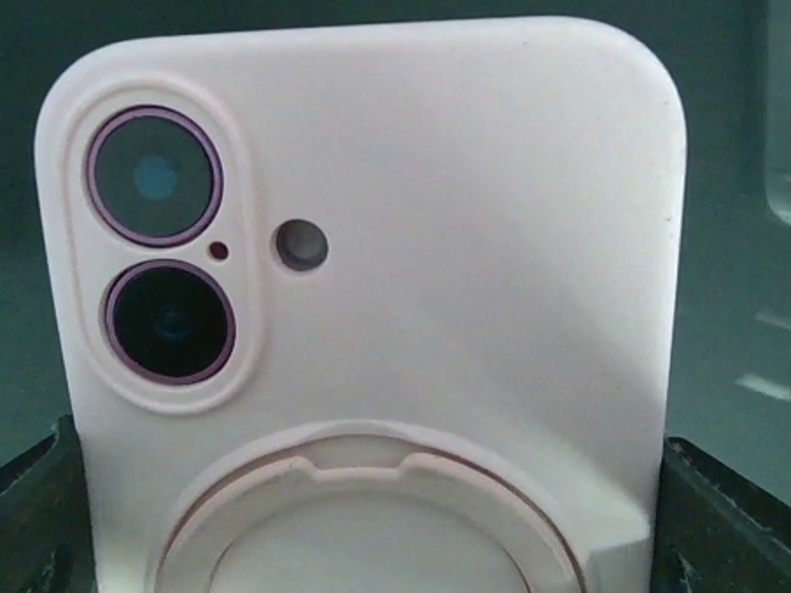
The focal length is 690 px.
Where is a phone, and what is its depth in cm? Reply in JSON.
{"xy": [364, 261], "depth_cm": 7.8}
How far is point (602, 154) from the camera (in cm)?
7.5
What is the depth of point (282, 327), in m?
0.08
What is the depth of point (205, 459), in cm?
8.4
